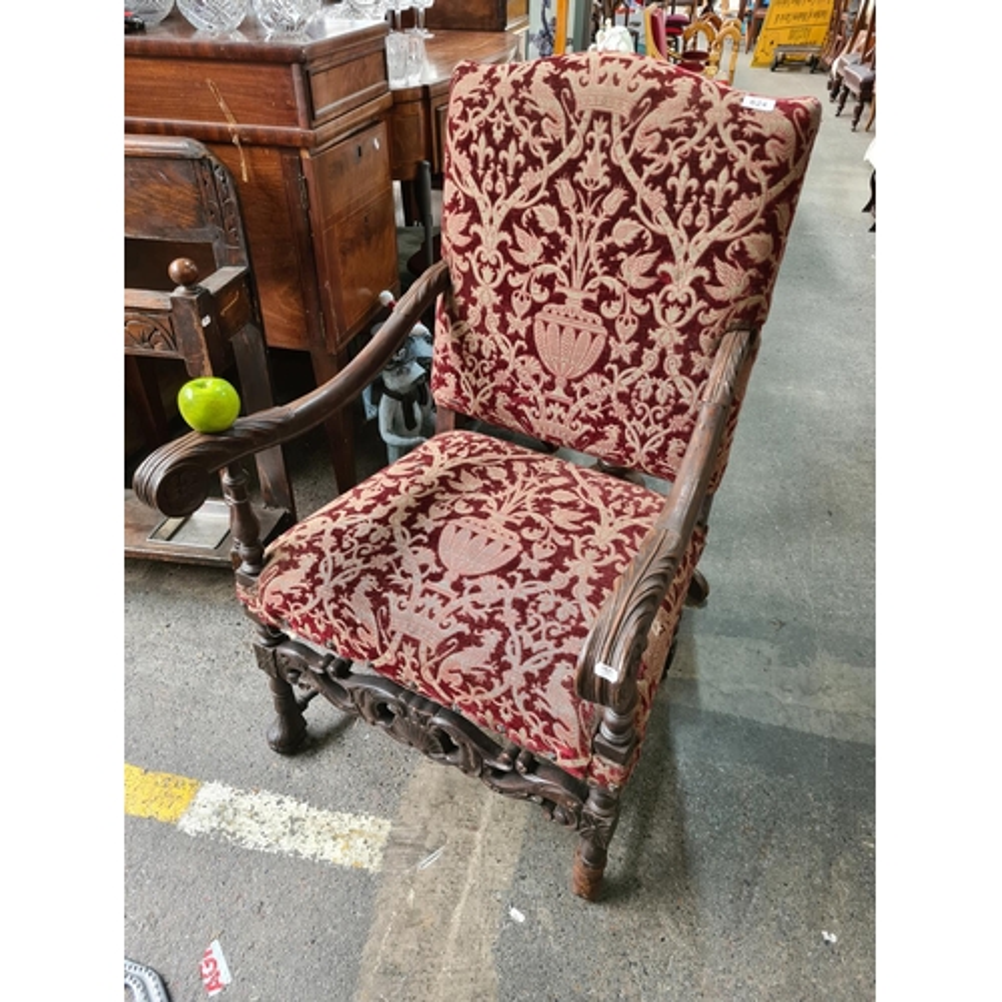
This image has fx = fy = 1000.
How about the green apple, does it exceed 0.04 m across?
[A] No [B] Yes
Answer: B
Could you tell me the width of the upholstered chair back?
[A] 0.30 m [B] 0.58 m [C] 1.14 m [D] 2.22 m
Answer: B
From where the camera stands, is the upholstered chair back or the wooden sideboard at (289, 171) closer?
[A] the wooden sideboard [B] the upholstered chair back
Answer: B
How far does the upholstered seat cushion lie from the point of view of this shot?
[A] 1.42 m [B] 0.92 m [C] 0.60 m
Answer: A
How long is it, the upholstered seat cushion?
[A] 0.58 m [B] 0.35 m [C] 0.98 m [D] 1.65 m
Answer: A
